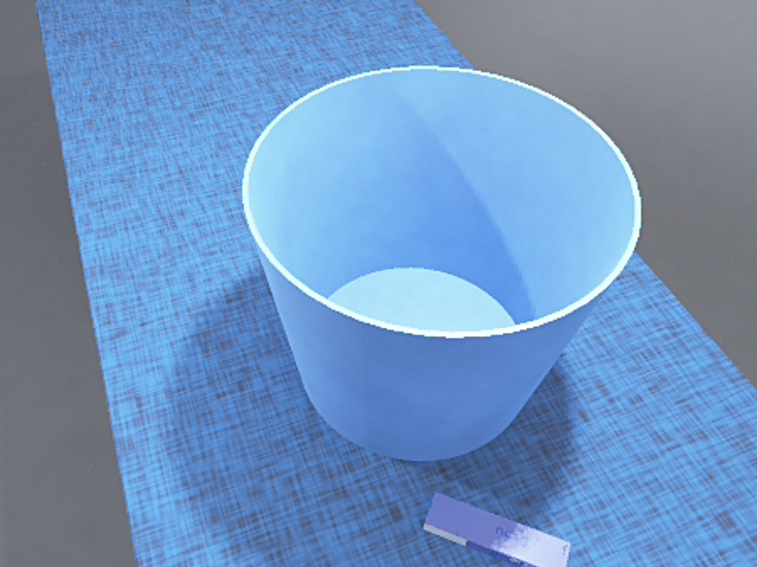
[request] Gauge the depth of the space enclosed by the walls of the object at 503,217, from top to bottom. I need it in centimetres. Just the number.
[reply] 19.8
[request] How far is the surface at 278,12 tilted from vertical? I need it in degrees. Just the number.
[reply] 90
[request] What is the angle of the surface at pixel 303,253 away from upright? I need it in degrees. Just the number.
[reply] 6
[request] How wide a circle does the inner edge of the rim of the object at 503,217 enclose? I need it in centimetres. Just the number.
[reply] 24.0
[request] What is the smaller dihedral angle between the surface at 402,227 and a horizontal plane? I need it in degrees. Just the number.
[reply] 83
